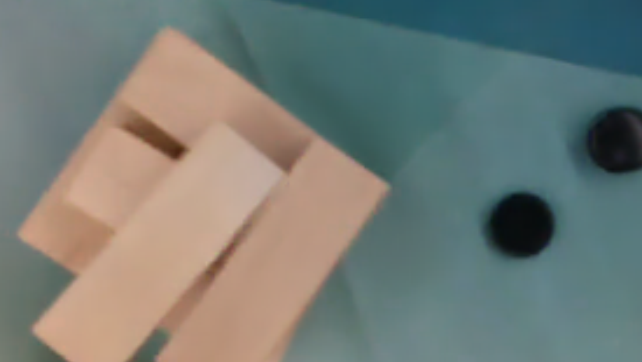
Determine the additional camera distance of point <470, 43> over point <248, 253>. The additional distance from the camera to point <470, 43>, beyond point <248, 253>, is 2.2 inches.
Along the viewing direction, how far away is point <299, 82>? Along the camera's viewing axis, point <299, 82> is 13.7 inches out.
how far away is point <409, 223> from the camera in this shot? The photo places point <409, 223> at a depth of 13.8 inches.
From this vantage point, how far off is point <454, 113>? Point <454, 113> is at a depth of 13.7 inches.
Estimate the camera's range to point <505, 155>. From where the picture was taken, point <505, 155> is about 13.8 inches away.
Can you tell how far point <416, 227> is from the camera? Relative to the camera, point <416, 227> sits at a depth of 13.8 inches.
